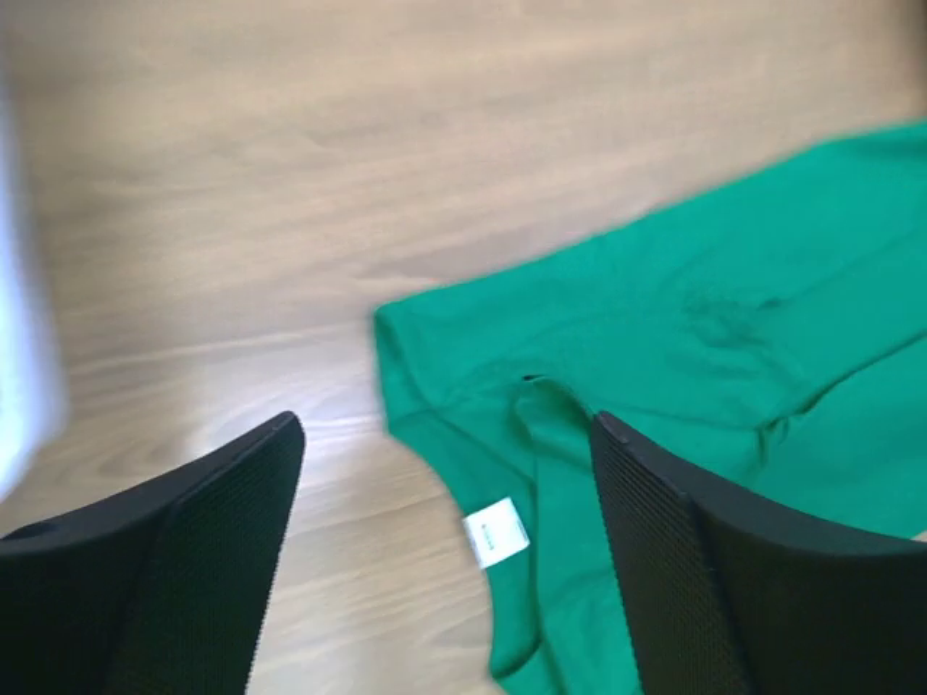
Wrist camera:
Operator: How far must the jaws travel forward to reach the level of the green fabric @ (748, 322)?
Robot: 6.9 inches.
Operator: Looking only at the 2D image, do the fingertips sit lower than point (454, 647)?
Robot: No.
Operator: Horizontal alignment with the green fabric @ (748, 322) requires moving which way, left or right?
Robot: Right.
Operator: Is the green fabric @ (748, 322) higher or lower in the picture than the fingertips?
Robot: Higher.
